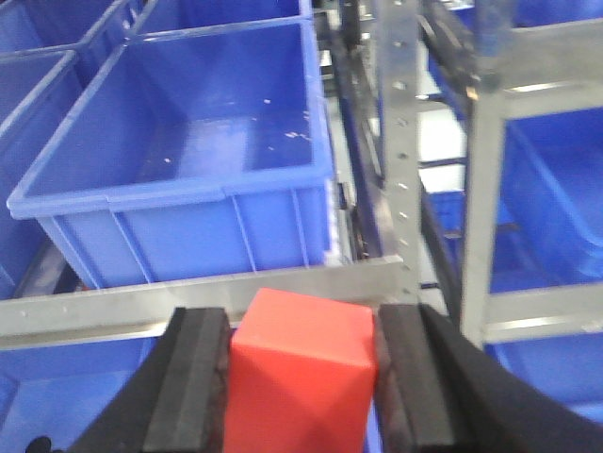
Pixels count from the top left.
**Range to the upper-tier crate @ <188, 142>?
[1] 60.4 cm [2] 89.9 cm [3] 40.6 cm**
[2] 89.9 cm

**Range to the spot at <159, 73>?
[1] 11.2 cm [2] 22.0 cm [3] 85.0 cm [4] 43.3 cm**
[3] 85.0 cm

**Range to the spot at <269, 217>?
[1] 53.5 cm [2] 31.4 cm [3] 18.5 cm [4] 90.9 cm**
[1] 53.5 cm

